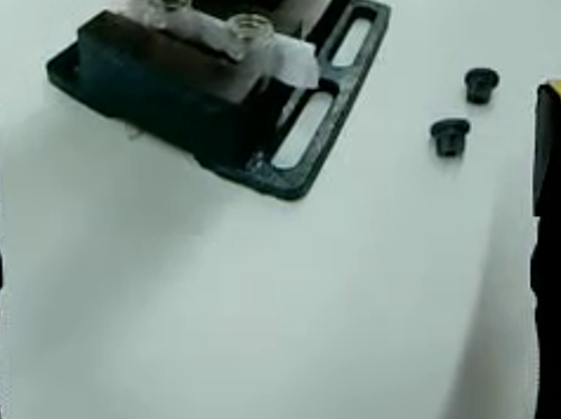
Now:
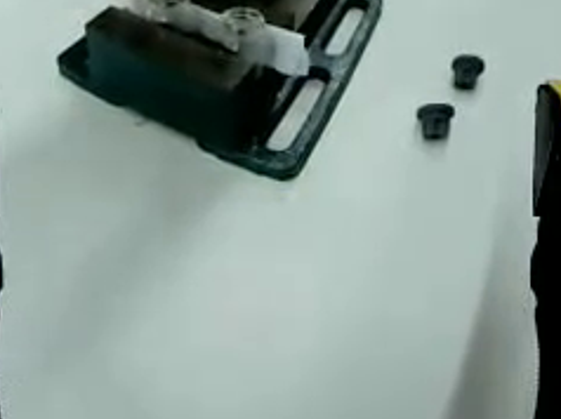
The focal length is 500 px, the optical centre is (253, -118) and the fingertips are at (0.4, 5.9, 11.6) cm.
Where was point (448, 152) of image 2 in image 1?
[462, 170]
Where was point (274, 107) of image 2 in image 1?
[280, 121]
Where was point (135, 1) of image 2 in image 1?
[132, 5]
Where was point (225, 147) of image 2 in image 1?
[226, 163]
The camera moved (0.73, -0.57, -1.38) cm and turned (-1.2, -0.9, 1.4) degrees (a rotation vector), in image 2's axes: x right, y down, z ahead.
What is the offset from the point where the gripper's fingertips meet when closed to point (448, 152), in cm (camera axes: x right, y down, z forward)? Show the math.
In image 1: (462, 170)
Lens distortion: too large to triangulate
Depth by eye ≈ 20.6 cm
Right of the camera ≈ 9.6 cm
Down from the camera ≈ 13.3 cm
Offset = (right, down, depth) − fingertips = (9.6, 13.3, 20.6) − (0.4, 5.9, 11.6) = (9.2, 7.4, 9.0) cm
If I closed now, would that point be between the fingertips? no
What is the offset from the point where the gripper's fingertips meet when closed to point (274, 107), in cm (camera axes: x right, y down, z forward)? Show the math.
In image 1: (280, 121)
Lens distortion: significant, but it mostly cancels in the depth
Corrected for the turn = (280, 121) rotated by (1.2, 0.9, -1.4) degrees = (293, 108)
Disparity in x = 293 − 274 = 19 px
Pixels from centre = 293 − 253 = 40 px
Depth = (focal length × move right − pixels from centre × move ahead) / disparity = (500 × 0.73 − 40 × (-1.38)) / 19 = (365 − (-55.2)) / 19 = 420.2 / 19 = 22.1 cm
Right of the camera ≈ 1.0 cm
Down from the camera ≈ 10.7 cm
Offset = (right, down, depth) − fingertips = (1.0, 10.7, 22.1) − (0.4, 5.9, 11.6) = (0.6, 4.8, 10.5) cm
If I closed now, would that point be between the fingertips? no
